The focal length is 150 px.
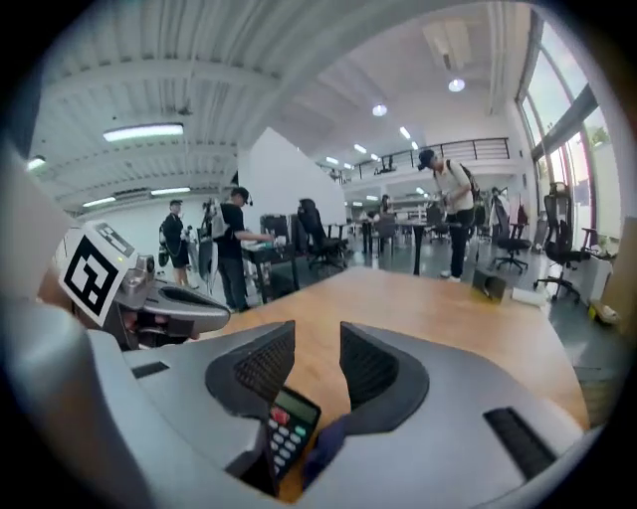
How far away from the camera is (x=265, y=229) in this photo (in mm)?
3105

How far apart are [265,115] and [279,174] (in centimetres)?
174.4

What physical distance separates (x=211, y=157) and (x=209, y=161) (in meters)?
0.21

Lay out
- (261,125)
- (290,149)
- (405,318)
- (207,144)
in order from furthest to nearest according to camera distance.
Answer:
1. (290,149)
2. (207,144)
3. (261,125)
4. (405,318)

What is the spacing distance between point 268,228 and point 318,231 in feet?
4.94

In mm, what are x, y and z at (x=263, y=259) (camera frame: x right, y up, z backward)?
(-594, -94, -1572)

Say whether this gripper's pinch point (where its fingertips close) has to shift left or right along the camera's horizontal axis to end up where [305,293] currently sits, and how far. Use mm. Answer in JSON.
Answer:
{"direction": "left", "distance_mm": 55}

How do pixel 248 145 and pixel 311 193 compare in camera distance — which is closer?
pixel 248 145

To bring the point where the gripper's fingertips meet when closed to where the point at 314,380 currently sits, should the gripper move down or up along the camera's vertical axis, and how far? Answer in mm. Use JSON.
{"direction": "down", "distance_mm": 229}

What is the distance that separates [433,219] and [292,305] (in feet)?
5.53

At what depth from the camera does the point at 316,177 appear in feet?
14.59

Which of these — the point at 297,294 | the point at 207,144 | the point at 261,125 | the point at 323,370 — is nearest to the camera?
the point at 323,370

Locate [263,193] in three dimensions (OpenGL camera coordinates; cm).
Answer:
(-121.1, 127.9, -309.3)

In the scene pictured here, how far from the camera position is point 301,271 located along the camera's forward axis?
8.624ft

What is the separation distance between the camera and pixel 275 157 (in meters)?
3.27

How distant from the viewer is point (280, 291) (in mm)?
1844

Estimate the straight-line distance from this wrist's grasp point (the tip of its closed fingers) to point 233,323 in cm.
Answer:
52.5

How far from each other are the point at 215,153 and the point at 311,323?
3.69m

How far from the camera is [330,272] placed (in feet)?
7.76

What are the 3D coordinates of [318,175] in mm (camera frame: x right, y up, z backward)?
(-7, 2429, -4516)

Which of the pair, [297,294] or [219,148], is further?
[219,148]

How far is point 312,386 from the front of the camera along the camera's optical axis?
25.4cm

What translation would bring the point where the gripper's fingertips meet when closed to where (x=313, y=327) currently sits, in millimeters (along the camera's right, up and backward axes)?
(-10, -194, -350)

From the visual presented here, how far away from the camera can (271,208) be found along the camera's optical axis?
3.28m

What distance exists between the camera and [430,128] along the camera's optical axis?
3.77 m

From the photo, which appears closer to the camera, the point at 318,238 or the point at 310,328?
the point at 310,328

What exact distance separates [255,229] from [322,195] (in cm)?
257.8
